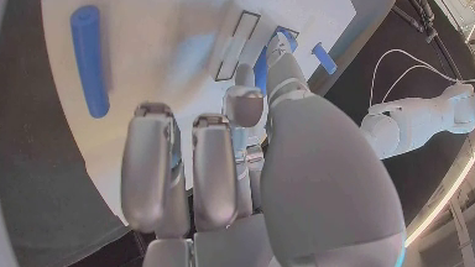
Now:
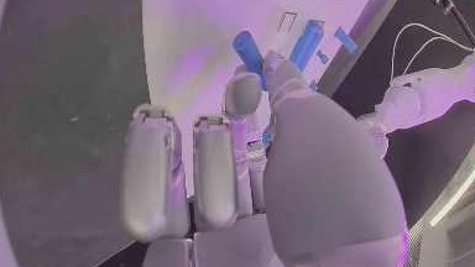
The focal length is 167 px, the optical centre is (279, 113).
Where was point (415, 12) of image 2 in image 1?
[397, 39]
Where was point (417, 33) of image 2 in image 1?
[399, 60]
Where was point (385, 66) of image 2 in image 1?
[363, 92]
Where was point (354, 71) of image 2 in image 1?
[331, 93]
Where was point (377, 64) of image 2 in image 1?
[356, 89]
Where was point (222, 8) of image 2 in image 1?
out of view
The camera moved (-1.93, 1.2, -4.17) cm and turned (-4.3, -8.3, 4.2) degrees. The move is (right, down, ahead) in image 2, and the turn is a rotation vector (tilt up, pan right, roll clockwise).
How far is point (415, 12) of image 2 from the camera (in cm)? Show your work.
In image 1: (397, 39)
Lens distortion: too large to triangulate
Depth ≈ 51.8 cm
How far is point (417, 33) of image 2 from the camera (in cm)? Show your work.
In image 1: (399, 60)
Lens distortion: too large to triangulate
Depth ≈ 53.3 cm
